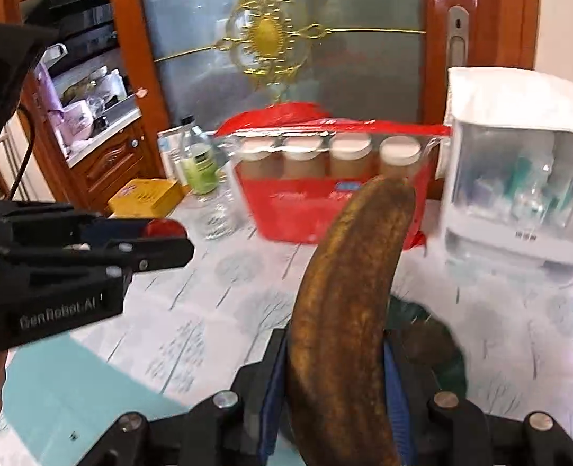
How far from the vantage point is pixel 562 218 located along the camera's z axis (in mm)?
315

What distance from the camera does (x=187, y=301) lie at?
50.4cm

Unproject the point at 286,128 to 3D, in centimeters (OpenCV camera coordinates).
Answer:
(-0.3, -14.5, 43.2)

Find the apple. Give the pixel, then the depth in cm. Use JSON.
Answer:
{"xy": [162, 228], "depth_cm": 18.3}

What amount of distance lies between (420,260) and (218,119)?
0.544 metres

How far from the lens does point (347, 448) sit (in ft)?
0.279

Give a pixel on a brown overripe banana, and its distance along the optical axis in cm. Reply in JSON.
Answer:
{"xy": [349, 339], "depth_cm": 9.9}

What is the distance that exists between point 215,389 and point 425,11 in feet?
2.157

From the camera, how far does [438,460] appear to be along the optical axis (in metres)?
0.058

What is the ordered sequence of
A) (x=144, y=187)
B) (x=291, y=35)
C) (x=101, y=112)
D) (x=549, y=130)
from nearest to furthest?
(x=549, y=130), (x=291, y=35), (x=144, y=187), (x=101, y=112)

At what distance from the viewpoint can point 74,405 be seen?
375 mm

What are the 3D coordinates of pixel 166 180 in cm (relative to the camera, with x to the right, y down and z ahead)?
(-29.8, -13.0, 75.6)

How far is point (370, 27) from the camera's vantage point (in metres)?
0.475

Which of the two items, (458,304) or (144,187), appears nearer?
(458,304)

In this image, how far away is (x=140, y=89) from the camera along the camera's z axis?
0.707 m

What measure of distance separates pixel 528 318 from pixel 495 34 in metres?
0.452

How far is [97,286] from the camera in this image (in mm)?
105

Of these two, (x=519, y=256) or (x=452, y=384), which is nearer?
(x=452, y=384)

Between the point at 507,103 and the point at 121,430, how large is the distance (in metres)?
0.421
